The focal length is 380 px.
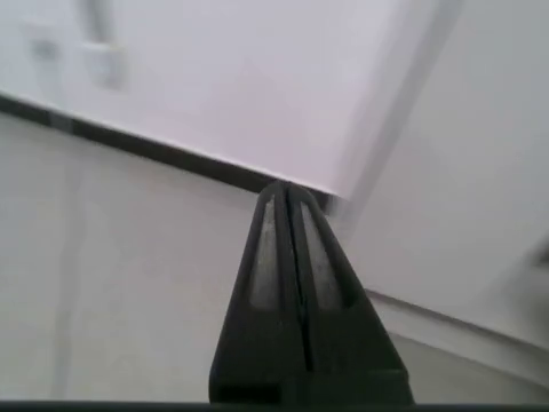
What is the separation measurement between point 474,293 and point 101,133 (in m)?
0.875

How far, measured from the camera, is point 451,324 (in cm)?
74.2

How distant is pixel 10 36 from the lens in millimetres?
781

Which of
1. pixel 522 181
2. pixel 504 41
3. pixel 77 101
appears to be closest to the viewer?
pixel 504 41

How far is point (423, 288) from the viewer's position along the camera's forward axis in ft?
2.235

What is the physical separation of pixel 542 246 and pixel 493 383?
0.445 meters

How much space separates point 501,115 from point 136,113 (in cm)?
74.9

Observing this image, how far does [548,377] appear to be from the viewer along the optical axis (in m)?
0.774

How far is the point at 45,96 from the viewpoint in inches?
34.19

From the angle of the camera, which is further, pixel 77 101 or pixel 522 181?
pixel 77 101

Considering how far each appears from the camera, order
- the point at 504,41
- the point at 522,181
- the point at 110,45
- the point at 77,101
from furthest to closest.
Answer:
the point at 77,101 > the point at 110,45 > the point at 522,181 > the point at 504,41

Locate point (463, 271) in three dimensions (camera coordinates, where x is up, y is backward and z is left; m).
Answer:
(-0.110, -0.631, -0.315)

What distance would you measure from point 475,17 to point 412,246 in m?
0.346

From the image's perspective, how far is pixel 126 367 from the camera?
58.6 cm

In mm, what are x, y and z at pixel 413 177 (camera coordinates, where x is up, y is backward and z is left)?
(38, -520, -190)

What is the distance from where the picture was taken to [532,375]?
0.804m

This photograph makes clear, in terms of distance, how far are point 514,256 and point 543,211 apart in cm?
9.9

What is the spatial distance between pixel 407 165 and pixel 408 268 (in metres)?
0.222

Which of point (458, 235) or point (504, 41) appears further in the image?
point (458, 235)

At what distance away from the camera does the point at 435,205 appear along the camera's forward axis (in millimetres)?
546

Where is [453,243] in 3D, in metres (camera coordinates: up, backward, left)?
(-0.058, -0.591, -0.279)

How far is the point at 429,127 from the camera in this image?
0.466 meters
